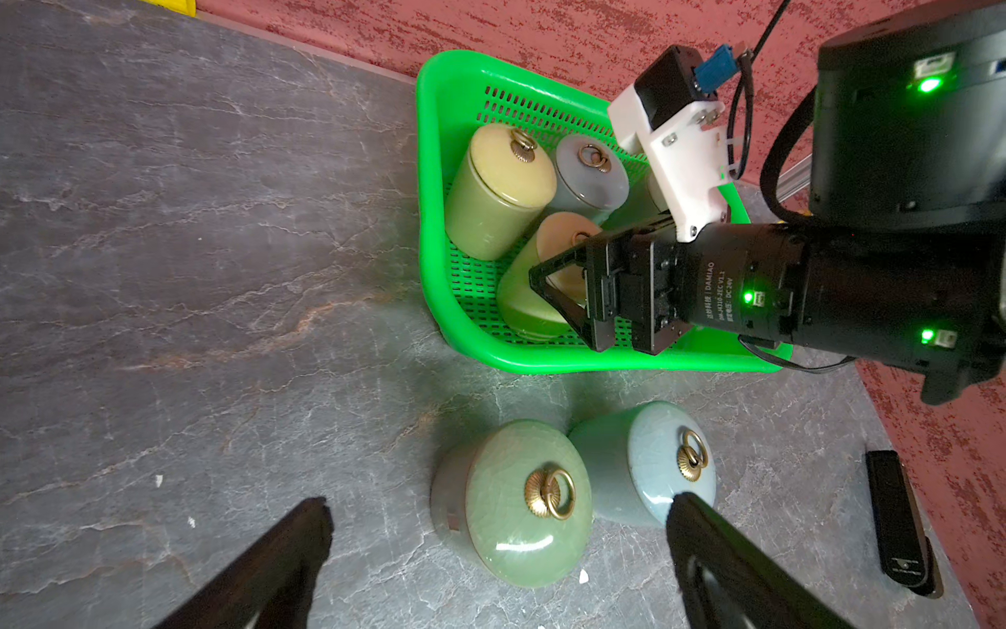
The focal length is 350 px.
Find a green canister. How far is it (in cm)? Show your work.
Location: (523, 506)
Edge pixels: (478, 554), (567, 438)
Apparent size = sqrt((567 - 478)**2 + (554 - 438)**2) = 146 px
Actual size ~ 7.7 cm
Depth = focal length * actual size / apparent size = 350 * 7.7 / 146 = 18.5 cm
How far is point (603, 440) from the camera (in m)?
0.265
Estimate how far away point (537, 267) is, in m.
0.243
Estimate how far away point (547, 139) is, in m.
0.373
